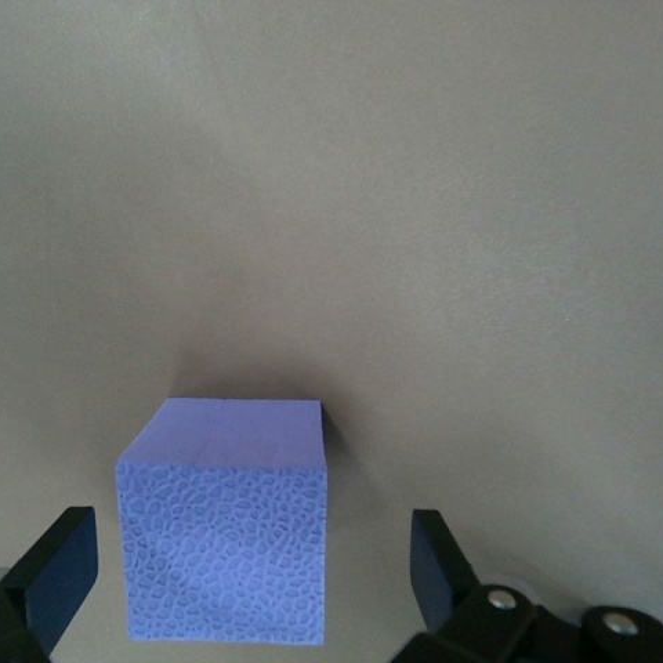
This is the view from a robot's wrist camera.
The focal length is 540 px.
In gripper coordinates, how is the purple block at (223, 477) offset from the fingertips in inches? 0.3 in to the left; 1.1 in up; 0.8 in back.
